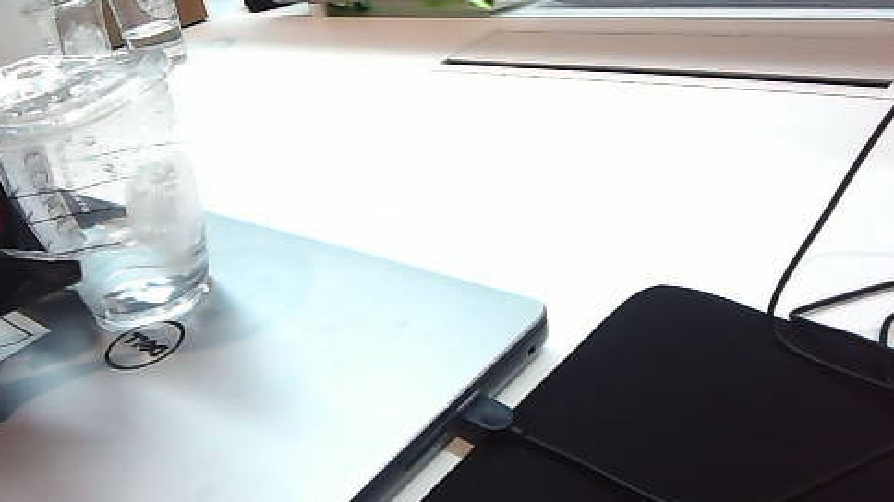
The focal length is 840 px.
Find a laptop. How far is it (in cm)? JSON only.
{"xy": [108, 469], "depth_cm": 33.5}
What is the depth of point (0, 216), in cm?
44.7
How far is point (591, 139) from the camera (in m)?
0.562
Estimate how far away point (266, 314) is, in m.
0.412
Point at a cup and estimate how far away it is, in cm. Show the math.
Pixel: (67, 17)
Edges: (36, 27), (102, 18)
Size in the image = √((102 − 36)² + (27 − 18)²) = 67 px
Real size ≈ 7.4 cm
Distance from the camera = focal length × real size ÷ size in the image = 840 × 7.4 ÷ 67 = 92.8 cm
